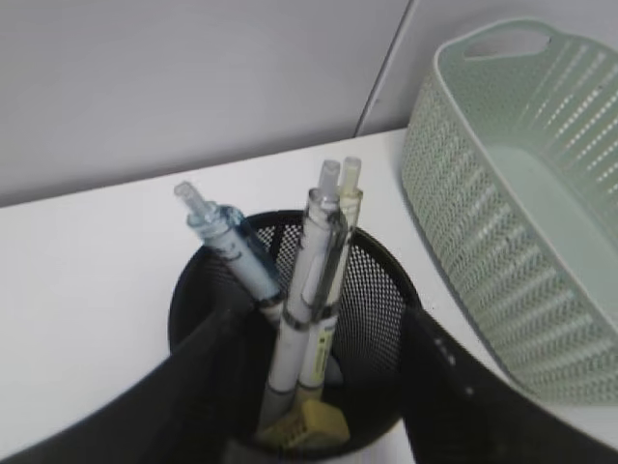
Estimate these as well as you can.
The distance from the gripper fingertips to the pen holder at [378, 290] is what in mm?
67mm
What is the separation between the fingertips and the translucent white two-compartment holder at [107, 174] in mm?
not in frame
